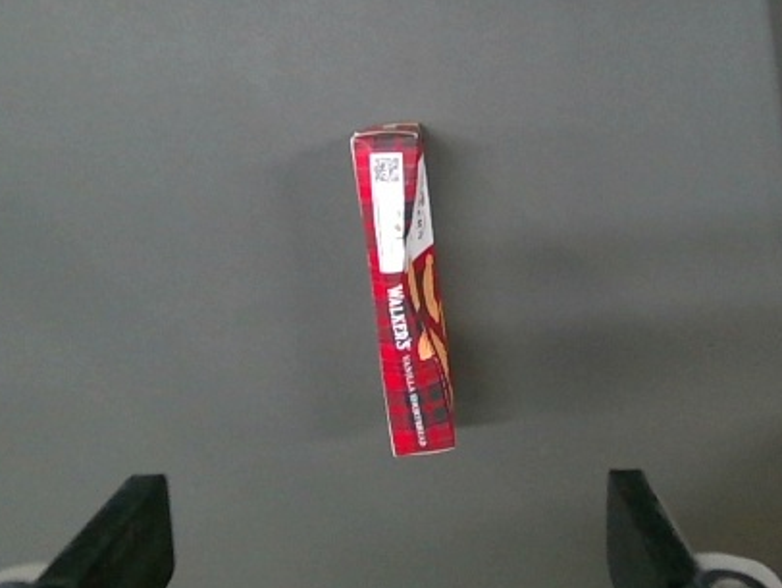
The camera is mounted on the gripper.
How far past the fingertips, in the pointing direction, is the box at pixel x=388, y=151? 0.30 m.
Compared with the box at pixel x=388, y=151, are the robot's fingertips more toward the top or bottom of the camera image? Bottom.
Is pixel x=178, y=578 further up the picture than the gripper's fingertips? No.
